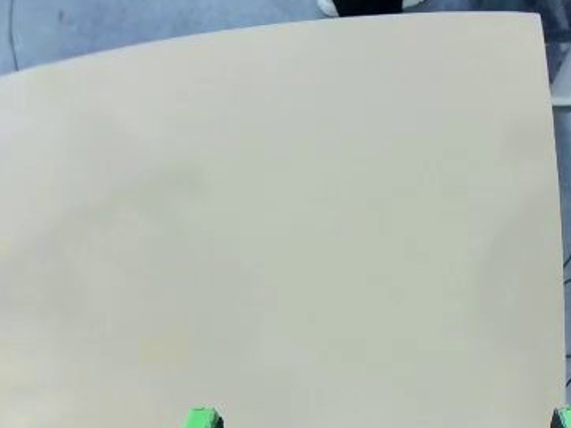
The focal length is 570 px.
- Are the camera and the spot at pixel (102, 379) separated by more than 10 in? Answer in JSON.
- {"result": true}
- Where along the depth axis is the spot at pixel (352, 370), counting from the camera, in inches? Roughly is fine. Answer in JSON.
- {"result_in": 21}
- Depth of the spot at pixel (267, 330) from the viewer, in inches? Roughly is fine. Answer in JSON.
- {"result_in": 22}
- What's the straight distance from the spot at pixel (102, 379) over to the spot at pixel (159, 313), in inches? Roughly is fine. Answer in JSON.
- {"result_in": 4}
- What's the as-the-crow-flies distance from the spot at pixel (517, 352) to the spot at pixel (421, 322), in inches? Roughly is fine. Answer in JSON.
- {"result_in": 4}
